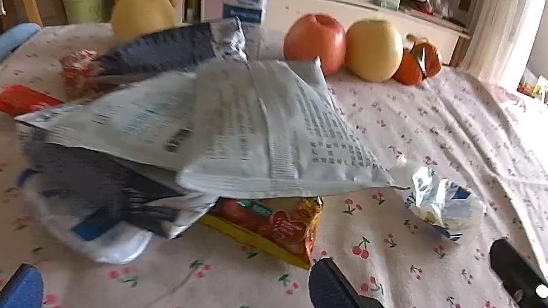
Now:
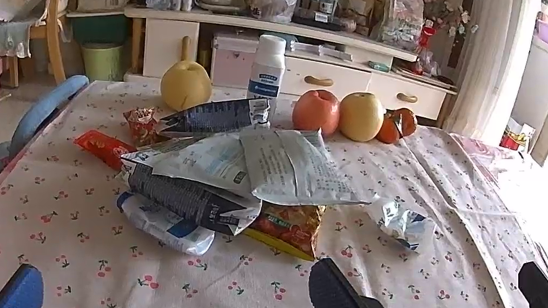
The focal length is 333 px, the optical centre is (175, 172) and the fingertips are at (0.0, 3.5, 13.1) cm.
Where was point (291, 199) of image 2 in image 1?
[258, 185]
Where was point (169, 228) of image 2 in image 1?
[75, 225]
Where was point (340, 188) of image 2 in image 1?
[354, 159]
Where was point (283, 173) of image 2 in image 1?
[246, 134]
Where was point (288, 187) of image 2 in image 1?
[254, 160]
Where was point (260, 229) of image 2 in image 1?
[225, 217]
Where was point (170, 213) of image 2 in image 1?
[80, 200]
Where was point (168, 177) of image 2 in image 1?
[64, 146]
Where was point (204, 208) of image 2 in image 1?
[119, 194]
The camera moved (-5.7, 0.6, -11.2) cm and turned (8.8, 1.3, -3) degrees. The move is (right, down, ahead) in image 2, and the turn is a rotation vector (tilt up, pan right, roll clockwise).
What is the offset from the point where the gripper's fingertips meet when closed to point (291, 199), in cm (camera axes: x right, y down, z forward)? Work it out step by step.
Same point in image 1: (258, 185)
Lens distortion: too large to triangulate
Depth ≈ 23.4 cm
Right of the camera ≈ 8.5 cm
Down from the camera ≈ 2.0 cm
Offset = (right, down, depth) - fingertips = (8.5, 2.0, 23.4) - (0.0, 3.5, 13.1) = (8.5, -1.5, 10.3) cm
Would the fingertips close on that exact spot? no
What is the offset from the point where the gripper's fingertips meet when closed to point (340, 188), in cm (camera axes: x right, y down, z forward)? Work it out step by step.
Same point in image 1: (354, 159)
Lens distortion: noticeable, but triangulation still works here
Without the rotation = (354, 159) rotated by (-8.8, -1.3, 3) degrees = (345, 219)
Parallax in y = 219 - 188 = 31 px
Pixels from centre = 219 - 172 = 47 px
Depth = (focal length × move down - pixels from centre × move ahead) / parallax = (333 × 0.6 - 47 × (-11.2)) / 31 = (199.8 - (-526.4)) / 31 = 726.2 / 31 = 23.4 cm
Right of the camera ≈ 12.8 cm
Down from the camera ≈ 1.3 cm
Offset = (right, down, depth) - fingertips = (12.8, 1.3, 23.4) - (0.0, 3.5, 13.1) = (12.8, -2.2, 10.3) cm
Would the fingertips close on that exact spot? no
